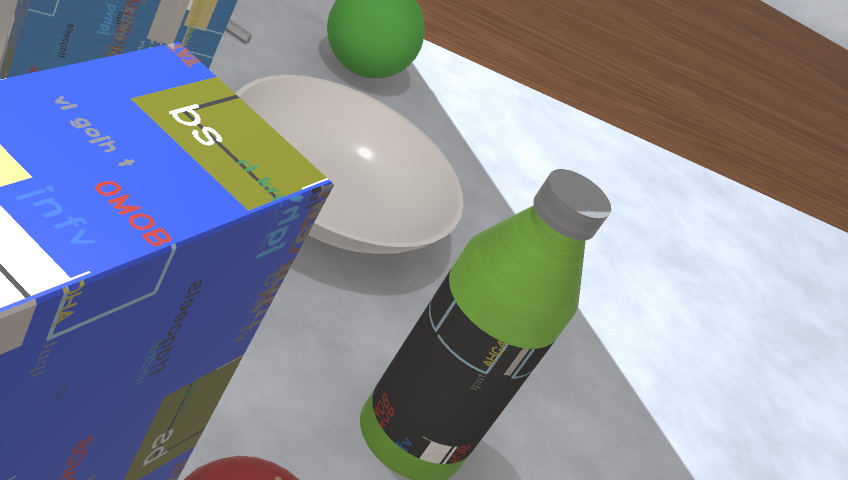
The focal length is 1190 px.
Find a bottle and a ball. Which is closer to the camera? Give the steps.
Bottle: at (484, 332), depth ≈ 50.8 cm
Ball: at (376, 35), depth ≈ 77.8 cm
Depths: 50.8 < 77.8
Answer: bottle
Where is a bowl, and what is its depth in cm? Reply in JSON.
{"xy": [362, 164], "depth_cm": 73.1}
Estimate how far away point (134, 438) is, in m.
0.318
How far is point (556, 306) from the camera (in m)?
0.504
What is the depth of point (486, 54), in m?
2.422
